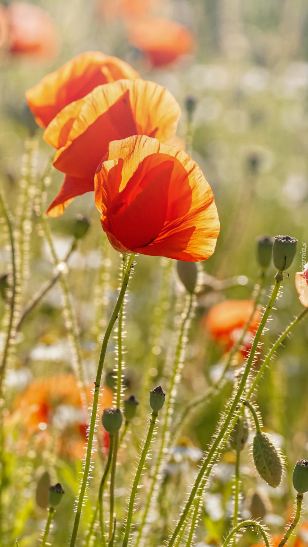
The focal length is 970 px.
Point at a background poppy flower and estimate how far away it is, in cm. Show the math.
Pixel: (104, 128)
Edge pixels: (47, 210), (161, 86)
Span in the image = √((161 − 47)² + (210 − 86)²) = 168 px
Actual span ≈ 6.1 cm
Depth = focal length × actual span ÷ span in the image = 970 × 6.1 ÷ 168 = 35.2 cm
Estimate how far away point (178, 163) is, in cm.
31.8
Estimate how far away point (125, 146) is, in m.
0.32
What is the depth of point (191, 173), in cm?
32.0
